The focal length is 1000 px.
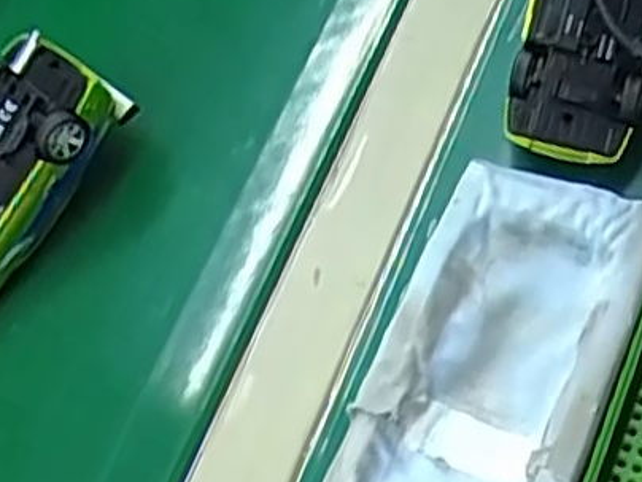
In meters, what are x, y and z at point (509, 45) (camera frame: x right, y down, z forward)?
(0.081, -0.083, 0.427)

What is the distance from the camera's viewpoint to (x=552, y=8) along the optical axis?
0.395m

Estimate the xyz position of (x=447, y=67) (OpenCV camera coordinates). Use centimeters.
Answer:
(5.8, -7.7, 45.2)

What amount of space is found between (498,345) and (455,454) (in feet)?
0.145

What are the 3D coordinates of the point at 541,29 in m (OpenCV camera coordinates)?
(0.088, -0.084, 0.397)

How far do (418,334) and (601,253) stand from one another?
73 mm

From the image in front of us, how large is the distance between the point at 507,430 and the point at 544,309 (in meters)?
0.047

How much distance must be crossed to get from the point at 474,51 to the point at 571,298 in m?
0.141

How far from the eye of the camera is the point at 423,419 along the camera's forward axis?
13.88 inches

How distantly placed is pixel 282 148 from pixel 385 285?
9.0 cm

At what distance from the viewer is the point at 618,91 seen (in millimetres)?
391

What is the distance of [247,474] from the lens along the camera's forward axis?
38.5cm

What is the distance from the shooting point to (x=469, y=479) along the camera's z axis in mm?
336

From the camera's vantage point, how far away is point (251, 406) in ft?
1.286

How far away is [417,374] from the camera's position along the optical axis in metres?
0.353

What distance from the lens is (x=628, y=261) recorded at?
1.143ft

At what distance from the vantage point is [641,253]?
1.146 ft
